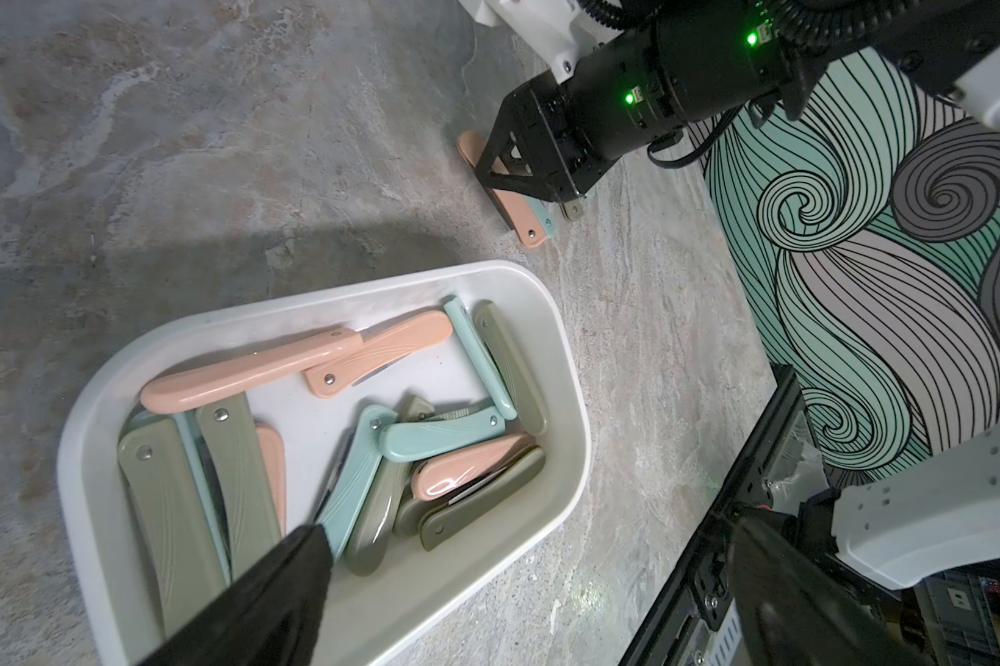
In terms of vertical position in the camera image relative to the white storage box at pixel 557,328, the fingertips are further down.
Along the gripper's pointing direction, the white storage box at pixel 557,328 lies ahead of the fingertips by 7.5 inches.
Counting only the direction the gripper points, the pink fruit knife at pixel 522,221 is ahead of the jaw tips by 11.0 inches.
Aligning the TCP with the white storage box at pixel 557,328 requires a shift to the right.
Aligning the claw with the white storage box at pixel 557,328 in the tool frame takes 0.9 inches to the right and 2.2 inches down.
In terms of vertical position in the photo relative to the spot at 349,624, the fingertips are further up.
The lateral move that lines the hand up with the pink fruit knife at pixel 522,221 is 0.1 inches to the left.
